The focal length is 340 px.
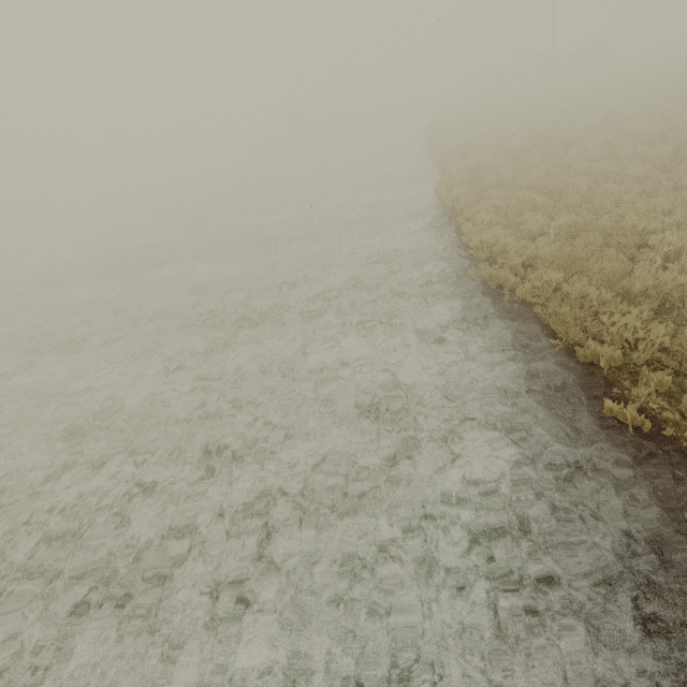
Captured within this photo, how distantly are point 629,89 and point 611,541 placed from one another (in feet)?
80.7

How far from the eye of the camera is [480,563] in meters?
3.27

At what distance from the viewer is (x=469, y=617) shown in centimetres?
297

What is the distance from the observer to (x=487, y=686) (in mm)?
2619

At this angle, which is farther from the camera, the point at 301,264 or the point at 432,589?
the point at 301,264

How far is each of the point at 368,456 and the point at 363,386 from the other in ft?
4.15

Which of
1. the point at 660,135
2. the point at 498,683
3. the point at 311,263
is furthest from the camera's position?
the point at 660,135

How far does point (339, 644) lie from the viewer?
3.02 meters

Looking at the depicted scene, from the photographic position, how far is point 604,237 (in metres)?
6.63

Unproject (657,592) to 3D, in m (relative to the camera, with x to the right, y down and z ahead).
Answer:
(2.52, 1.99, 2.75)

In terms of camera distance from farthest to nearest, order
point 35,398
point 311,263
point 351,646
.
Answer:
point 311,263 > point 35,398 > point 351,646

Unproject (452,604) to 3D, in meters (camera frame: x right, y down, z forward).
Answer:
(0.97, 2.33, 3.06)

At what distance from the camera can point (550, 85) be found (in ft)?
92.7

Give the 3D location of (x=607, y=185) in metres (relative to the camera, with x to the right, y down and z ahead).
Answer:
(6.49, -3.90, 8.46)

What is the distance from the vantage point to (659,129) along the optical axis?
10992 mm

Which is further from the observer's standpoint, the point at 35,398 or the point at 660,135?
the point at 660,135

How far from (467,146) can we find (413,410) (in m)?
15.6

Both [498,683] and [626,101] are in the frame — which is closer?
[498,683]

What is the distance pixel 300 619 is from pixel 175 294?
9.11 meters

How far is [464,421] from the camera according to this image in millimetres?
4508

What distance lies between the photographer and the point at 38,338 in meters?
9.60
